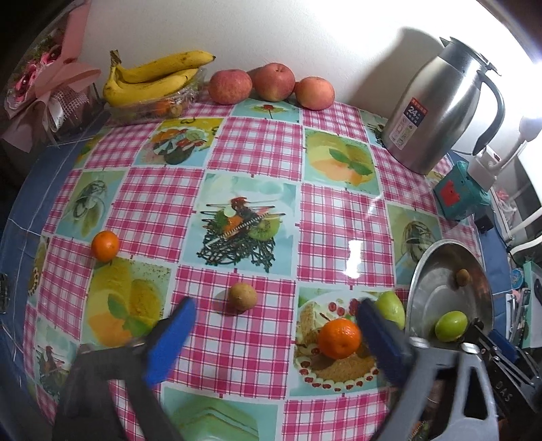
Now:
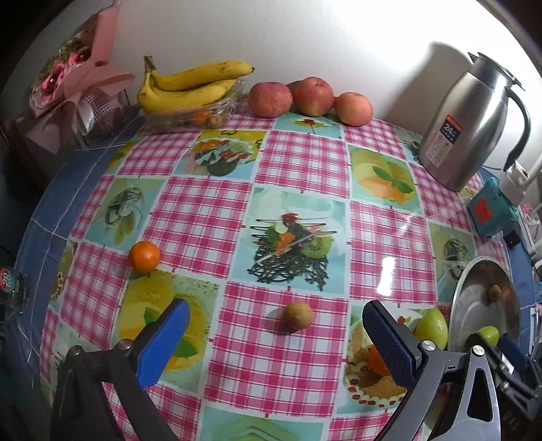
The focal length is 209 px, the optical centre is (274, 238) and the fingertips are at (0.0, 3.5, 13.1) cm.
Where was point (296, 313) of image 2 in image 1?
[238, 294]
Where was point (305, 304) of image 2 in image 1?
[250, 285]
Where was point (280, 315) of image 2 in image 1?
[227, 296]
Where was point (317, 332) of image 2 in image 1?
[264, 313]
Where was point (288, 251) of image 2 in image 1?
[235, 234]
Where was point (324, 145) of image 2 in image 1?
[280, 129]
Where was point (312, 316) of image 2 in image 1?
[255, 297]
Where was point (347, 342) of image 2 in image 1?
[295, 323]
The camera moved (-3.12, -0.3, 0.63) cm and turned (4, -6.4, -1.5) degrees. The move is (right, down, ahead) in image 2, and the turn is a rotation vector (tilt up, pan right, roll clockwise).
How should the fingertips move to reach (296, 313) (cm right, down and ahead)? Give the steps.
In image 1: (238, 294)
Lens distortion: too large to triangulate
Depth by eye ≈ 16.8 cm
Right of the camera ≈ 1.8 cm
Down from the camera ≈ 6.3 cm
Offset = (right, down, depth) − fingertips = (1.8, 6.3, 16.8) − (0.0, 3.5, 13.1) = (1.8, 2.8, 3.7) cm
Between the fingers? no
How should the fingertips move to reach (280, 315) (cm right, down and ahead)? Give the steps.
In image 1: (227, 296)
Lens distortion: too large to triangulate
Depth by eye ≈ 18.7 cm
Right of the camera ≈ 0.6 cm
Down from the camera ≈ 7.2 cm
Offset = (right, down, depth) − fingertips = (0.6, 7.2, 18.7) − (0.0, 3.5, 13.1) = (0.6, 3.7, 5.6) cm
Between the fingers? no
